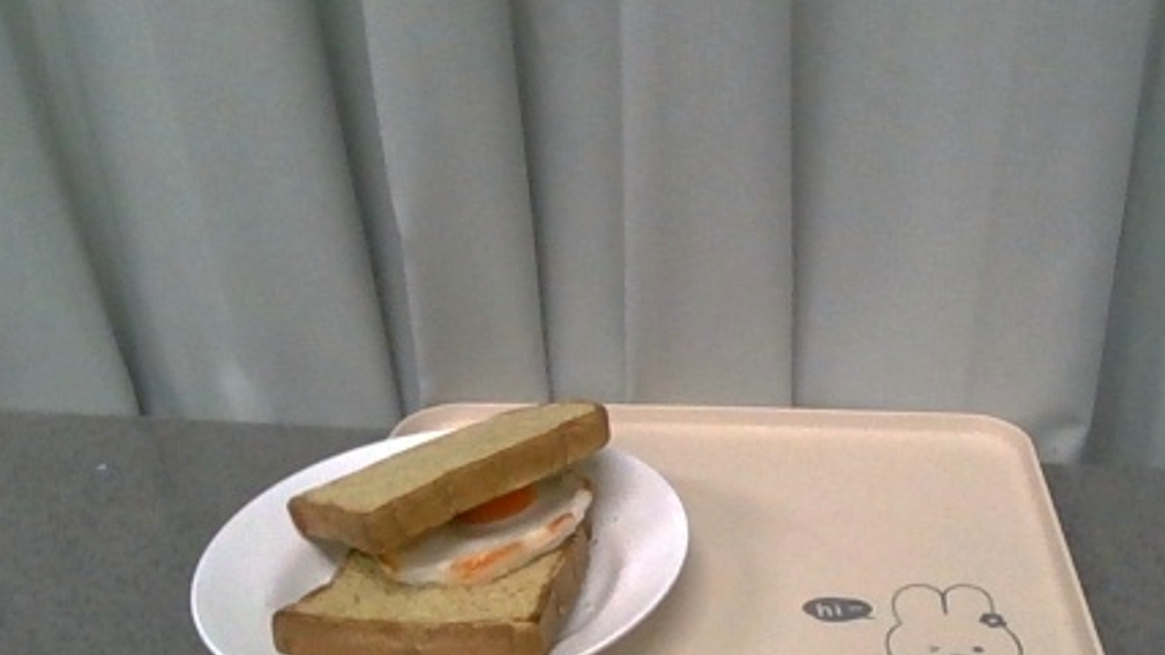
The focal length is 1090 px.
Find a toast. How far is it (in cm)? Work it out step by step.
Position in the image: (375, 508)
Edge pixels: (311, 537), (606, 415)
Size in the image = sqrt((606 - 311)^2 + (537 - 415)^2) = 319 px
True size: about 15.1 cm
Distance from the camera = focal length * true size / size in the image = 1090 * 15.1 / 319 = 51.6 cm
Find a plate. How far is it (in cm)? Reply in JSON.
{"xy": [260, 563], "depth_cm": 52.4}
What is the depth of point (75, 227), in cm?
66.0
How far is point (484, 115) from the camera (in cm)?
57.3
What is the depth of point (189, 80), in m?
0.582
